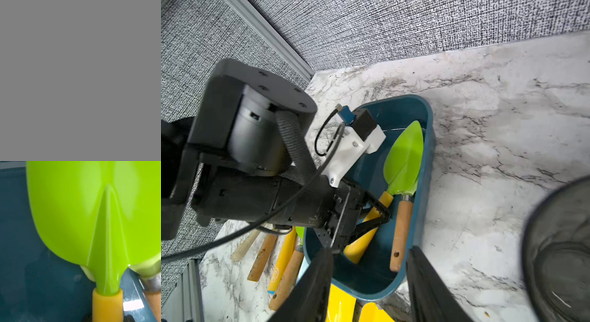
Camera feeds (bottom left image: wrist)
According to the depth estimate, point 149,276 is 7.7 centimeters from the camera.
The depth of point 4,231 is 7.6 centimeters.
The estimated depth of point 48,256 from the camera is 8.0 centimeters.
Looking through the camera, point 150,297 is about 7.8 centimeters away.
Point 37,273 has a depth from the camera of 8.2 centimeters.
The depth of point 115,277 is 6.7 centimeters.
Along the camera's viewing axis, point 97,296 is 7.0 centimeters out.
